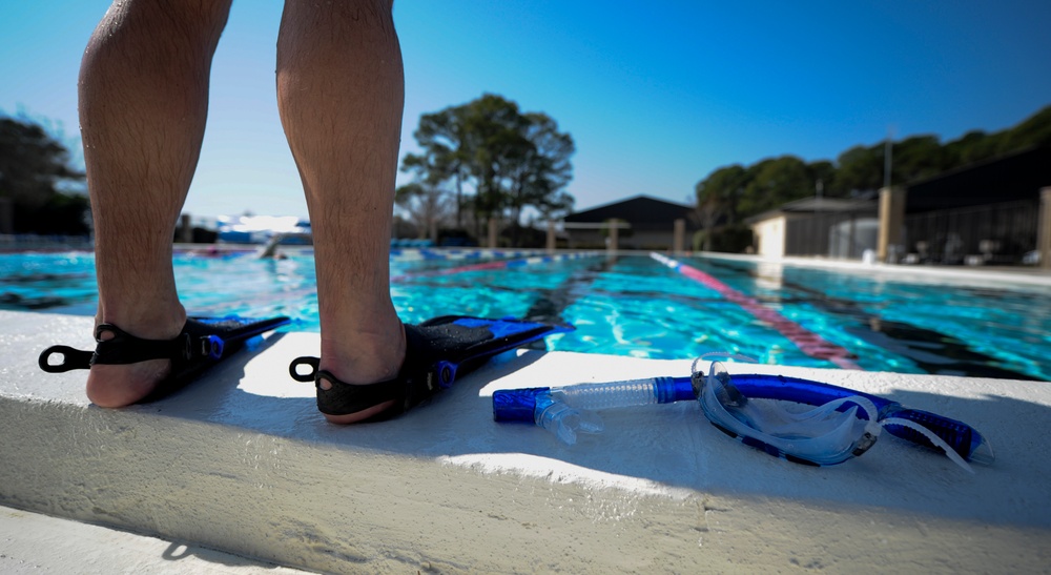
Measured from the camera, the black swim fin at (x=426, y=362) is 547 millimeters away.
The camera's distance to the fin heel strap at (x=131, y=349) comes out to 530 millimeters.
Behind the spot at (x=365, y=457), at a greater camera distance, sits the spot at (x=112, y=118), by 94 millimeters.
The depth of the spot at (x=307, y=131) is 481 millimeters.
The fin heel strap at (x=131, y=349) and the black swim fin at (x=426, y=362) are 282 millimeters apart.
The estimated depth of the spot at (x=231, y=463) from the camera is 493 millimeters.
